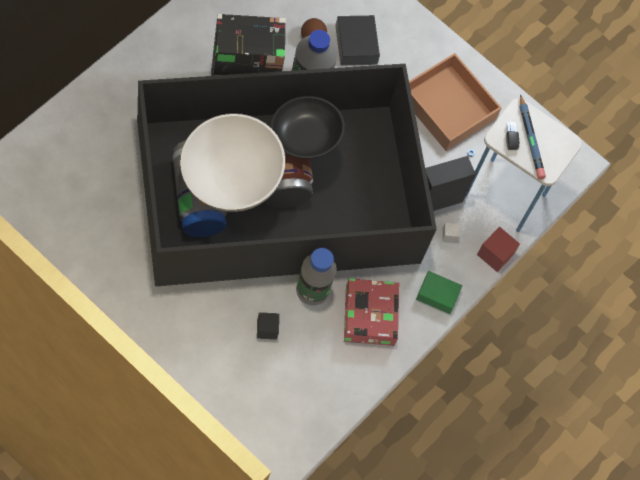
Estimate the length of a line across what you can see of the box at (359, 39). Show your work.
True span ≈ 6.1 cm
Opposite edges: (337, 42), (377, 37)
Apparent span = √((377 - 337)² + (42 - 37)²) = 40 px
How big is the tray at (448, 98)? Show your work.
True span ≈ 12.0 cm
Opposite edges: (426, 71), (475, 131)
Apparent span = √((475 - 426)² + (131 - 71)²) = 77 px
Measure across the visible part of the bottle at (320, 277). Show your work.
True span ≈ 4.5 cm
Opposite edges: (301, 271), (332, 281)
Apparent span = √((332 - 301)² + (281 - 271)²) = 33 px
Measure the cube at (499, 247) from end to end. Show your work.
True span ≈ 5.1 cm
Opposite edges: (487, 262), (510, 235)
Apparent span = √((510 - 487)² + (262 - 235)²) = 35 px
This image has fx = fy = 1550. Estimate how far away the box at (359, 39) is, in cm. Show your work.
Distance = focal length · true span / apparent span = 1550 · 6.1 / 40 = 236.4 cm
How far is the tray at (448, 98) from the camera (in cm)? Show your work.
Distance = focal length · true span / apparent span = 1550 · 12.0 / 77 = 241.6 cm
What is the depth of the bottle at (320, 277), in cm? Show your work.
Distance = focal length · true span / apparent span = 1550 · 4.5 / 33 = 211.4 cm
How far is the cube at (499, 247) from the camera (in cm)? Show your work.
Distance = focal length · true span / apparent span = 1550 · 5.1 / 35 = 225.9 cm
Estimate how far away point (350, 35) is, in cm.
232.0
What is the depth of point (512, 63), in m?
3.171
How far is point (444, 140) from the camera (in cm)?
227.6
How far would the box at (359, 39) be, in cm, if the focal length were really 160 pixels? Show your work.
Distance = focal length · true span / apparent span = 160 · 6.1 / 40 = 24.4 cm
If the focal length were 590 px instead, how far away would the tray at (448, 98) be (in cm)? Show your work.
Distance = focal length · true span / apparent span = 590 · 12.0 / 77 = 91.9 cm
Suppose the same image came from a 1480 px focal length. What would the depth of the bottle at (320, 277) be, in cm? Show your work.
Distance = focal length · true span / apparent span = 1480 · 4.5 / 33 = 201.8 cm
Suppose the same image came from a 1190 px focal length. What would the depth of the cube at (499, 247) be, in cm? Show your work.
Distance = focal length · true span / apparent span = 1190 · 5.1 / 35 = 173.4 cm
